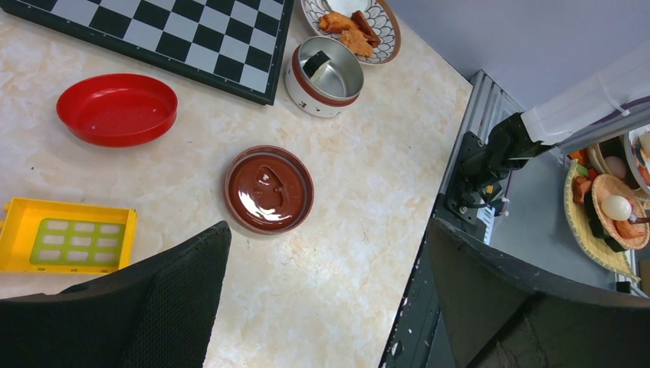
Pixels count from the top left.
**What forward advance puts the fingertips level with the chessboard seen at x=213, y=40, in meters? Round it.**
0.36 meters along the approach axis.

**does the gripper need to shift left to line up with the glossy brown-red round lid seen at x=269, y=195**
Yes

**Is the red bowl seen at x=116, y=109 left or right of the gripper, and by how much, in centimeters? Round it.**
Should be 24 centimeters to the left.

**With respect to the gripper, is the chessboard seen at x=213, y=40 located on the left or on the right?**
The answer is left.

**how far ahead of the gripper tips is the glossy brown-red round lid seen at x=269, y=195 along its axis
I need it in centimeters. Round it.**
I'd say 18 centimeters.

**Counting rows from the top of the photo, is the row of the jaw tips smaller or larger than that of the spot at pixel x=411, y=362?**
The row number is smaller for the jaw tips.

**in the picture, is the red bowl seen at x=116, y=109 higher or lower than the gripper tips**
The red bowl seen at x=116, y=109 is higher in the picture.

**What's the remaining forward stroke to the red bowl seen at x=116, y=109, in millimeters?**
224 millimeters forward.

